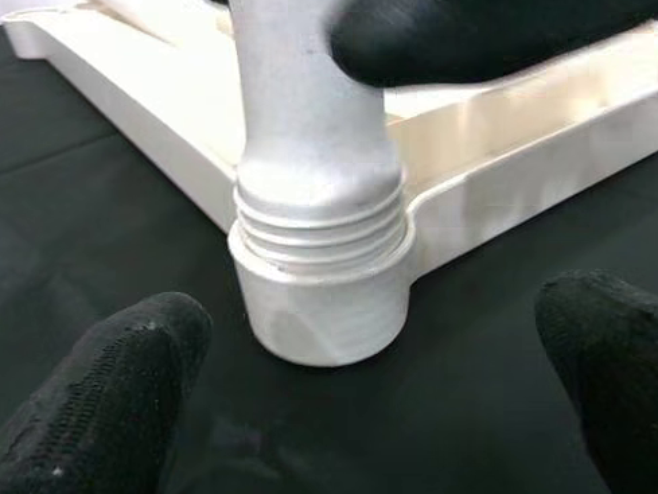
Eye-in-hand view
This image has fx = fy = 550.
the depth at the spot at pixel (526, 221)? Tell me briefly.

The distance from the camera to the spot at pixel (526, 221) is 0.238 meters.

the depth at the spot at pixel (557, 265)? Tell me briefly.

The distance from the camera to the spot at pixel (557, 265) is 0.213 meters.

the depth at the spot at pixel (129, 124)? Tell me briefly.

The distance from the camera to the spot at pixel (129, 124) is 0.313 meters.

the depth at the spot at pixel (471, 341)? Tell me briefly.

The distance from the camera to the spot at pixel (471, 341) is 0.182 meters.

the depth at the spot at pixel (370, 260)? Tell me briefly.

The distance from the camera to the spot at pixel (370, 260) is 0.149 meters.

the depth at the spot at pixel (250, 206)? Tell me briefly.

The distance from the camera to the spot at pixel (250, 206) is 0.146 meters.

